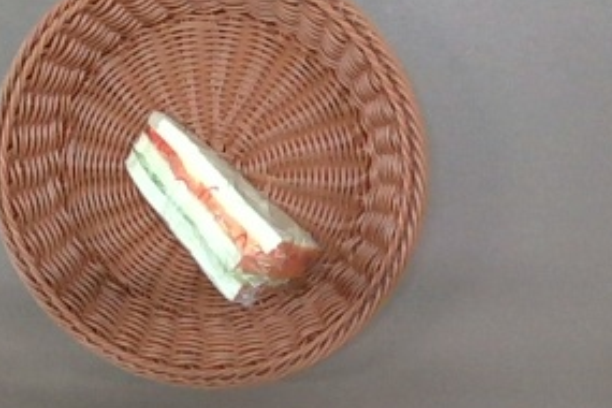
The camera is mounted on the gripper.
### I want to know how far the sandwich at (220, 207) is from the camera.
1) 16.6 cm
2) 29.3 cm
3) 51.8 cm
3

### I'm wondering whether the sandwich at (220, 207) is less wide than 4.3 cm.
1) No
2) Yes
1

